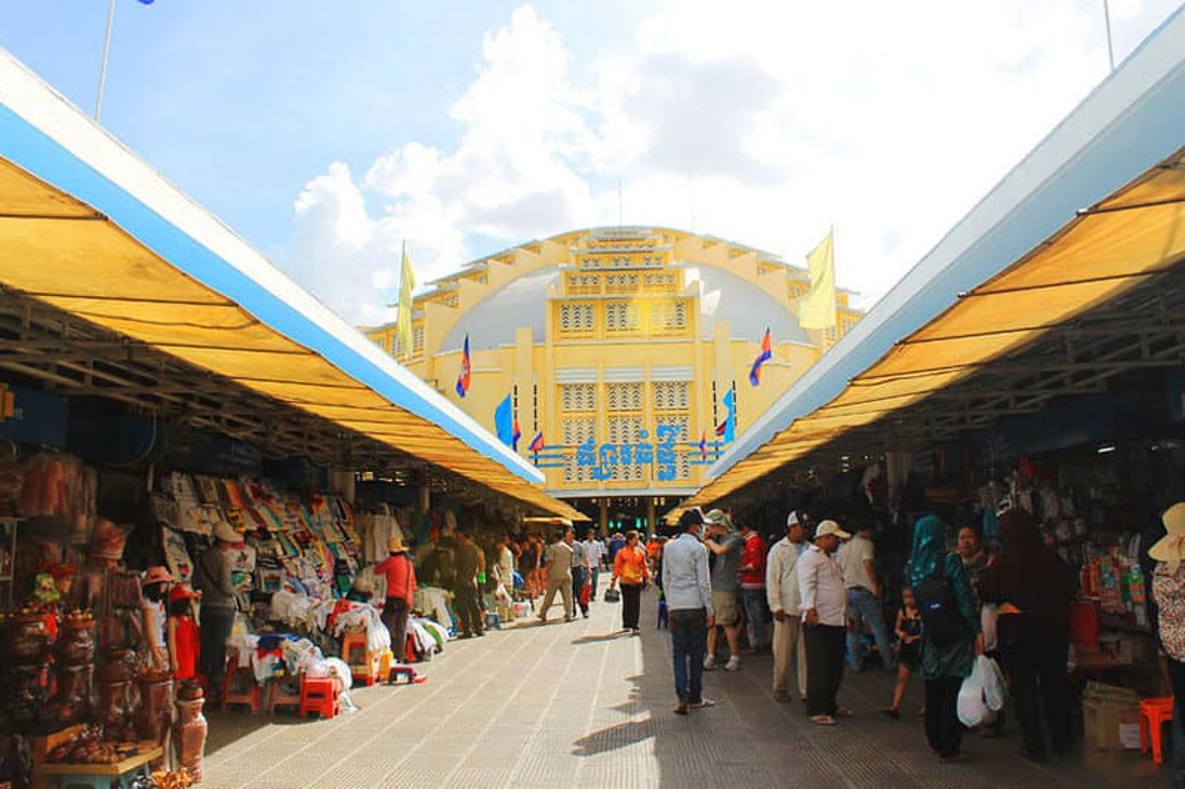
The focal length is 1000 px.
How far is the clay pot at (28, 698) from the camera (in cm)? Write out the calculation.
Edge pixels: (25, 665), (26, 731)
Physical span: about 34.4 cm
Span in pixels = sqrt((26 - 25)^2 + (731 - 665)^2) = 66 px
Distance from the camera = focal length * physical span / span in pixels = 1000 * 34.4 / 66 = 521.2 cm
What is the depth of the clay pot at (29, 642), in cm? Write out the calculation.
Edge pixels: (27, 614), (27, 665)
Physical span: about 26.9 cm
Span in pixels = 665 - 614 = 51 px
Distance from the camera = focal length * physical span / span in pixels = 1000 * 26.9 / 51 = 527.5 cm
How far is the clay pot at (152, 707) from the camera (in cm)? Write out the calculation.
Edge pixels: (161, 671), (159, 745)
Physical span: about 40.1 cm
Span in pixels = sqrt((161 - 159)^2 + (745 - 671)^2) = 74 px
Distance from the camera = focal length * physical span / span in pixels = 1000 * 40.1 / 74 = 541.9 cm
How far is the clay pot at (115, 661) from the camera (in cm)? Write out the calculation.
Edge pixels: (115, 645), (115, 682)
Physical span: about 20.1 cm
Span in pixels = 682 - 645 = 37 px
Distance from the camera = focal length * physical span / span in pixels = 1000 * 20.1 / 37 = 543.2 cm
